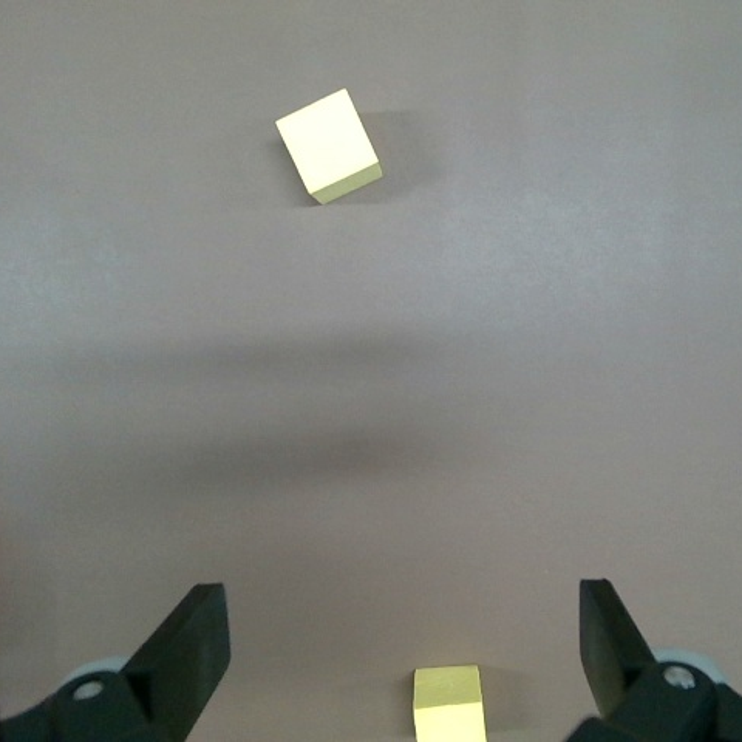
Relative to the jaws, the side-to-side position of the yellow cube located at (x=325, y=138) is 7.8 centimeters to the left.
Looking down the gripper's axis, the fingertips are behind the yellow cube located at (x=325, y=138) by 32.4 centimeters.
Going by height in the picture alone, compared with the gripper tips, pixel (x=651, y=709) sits lower.
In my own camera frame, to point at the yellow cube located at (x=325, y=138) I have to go up.
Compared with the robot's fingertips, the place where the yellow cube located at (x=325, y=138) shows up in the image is higher.
